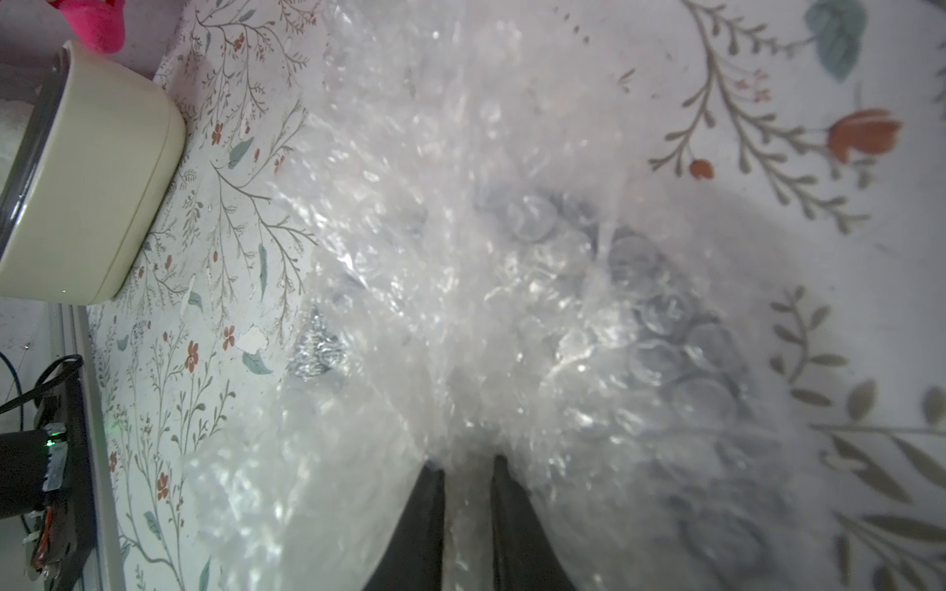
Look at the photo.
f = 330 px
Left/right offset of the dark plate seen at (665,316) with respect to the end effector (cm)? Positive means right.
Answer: 5.3
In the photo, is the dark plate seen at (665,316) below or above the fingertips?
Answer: above
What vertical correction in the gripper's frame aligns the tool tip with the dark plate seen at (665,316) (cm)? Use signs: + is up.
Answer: 4.2
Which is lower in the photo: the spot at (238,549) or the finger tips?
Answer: the spot at (238,549)
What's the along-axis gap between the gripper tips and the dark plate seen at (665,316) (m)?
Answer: 0.015
